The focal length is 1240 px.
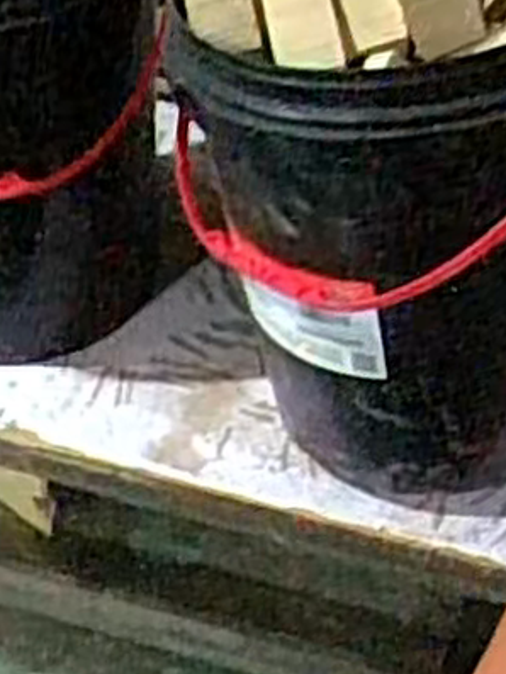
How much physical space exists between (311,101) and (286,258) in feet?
0.446

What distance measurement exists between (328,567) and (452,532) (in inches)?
33.26

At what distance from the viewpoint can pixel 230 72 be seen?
771 millimetres

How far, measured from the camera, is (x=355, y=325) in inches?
34.60

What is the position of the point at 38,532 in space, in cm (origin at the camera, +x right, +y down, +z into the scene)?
(-35.8, 32.4, 203.5)

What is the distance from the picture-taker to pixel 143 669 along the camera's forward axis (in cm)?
181.5

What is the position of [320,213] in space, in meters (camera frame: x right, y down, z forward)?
(0.042, -0.077, 0.803)

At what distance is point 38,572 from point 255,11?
4.115ft

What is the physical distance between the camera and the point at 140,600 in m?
1.799

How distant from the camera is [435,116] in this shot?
2.431ft

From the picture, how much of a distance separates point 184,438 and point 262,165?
351 millimetres

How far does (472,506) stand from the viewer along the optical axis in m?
1.005

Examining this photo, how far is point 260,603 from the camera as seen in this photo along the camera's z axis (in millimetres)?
1797

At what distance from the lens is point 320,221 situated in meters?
0.811

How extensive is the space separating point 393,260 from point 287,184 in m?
0.088

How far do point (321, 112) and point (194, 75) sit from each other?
8.3 centimetres

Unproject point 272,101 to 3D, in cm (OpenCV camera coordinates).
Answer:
(1.1, -13.8, 75.6)

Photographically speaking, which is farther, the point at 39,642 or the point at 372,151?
the point at 39,642

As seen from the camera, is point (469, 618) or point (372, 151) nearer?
point (372, 151)

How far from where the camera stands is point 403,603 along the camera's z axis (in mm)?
1733
